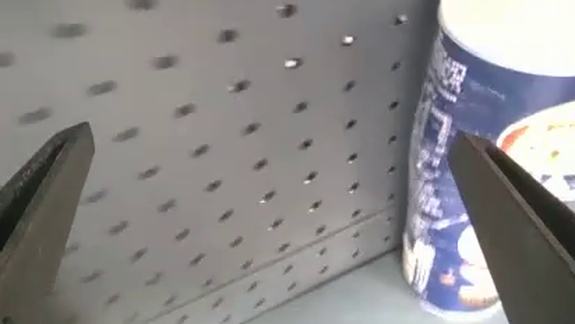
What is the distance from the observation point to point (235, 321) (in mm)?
308

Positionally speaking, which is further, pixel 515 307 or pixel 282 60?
pixel 282 60

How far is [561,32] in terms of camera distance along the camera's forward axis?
0.539ft

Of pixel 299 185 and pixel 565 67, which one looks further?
pixel 299 185

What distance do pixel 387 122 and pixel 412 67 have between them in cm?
3.1

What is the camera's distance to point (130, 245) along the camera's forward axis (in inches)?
8.56

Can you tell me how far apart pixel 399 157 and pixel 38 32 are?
0.199 meters

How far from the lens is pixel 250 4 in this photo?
165 mm

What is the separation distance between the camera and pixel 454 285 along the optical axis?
280 millimetres

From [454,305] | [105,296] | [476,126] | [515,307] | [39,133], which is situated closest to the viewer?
[515,307]

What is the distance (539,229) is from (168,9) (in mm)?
124

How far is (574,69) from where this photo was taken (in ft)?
0.525

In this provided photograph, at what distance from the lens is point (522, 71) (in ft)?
0.543

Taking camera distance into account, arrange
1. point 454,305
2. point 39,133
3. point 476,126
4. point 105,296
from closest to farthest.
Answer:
point 39,133, point 476,126, point 105,296, point 454,305

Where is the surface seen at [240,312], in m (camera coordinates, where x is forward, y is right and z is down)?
(0.303, -0.032, 0.101)

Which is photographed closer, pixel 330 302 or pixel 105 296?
pixel 105 296

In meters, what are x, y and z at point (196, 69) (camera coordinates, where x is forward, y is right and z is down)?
(0.171, -0.035, -0.035)

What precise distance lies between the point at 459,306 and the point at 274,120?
179 millimetres

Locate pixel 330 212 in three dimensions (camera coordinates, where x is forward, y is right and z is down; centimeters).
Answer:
(27.6, 2.4, 3.0)

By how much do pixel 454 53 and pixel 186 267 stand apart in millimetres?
169

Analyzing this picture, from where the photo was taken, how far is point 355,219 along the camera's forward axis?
0.959ft

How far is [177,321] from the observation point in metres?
0.278

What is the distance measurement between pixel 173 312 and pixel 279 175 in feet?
0.370
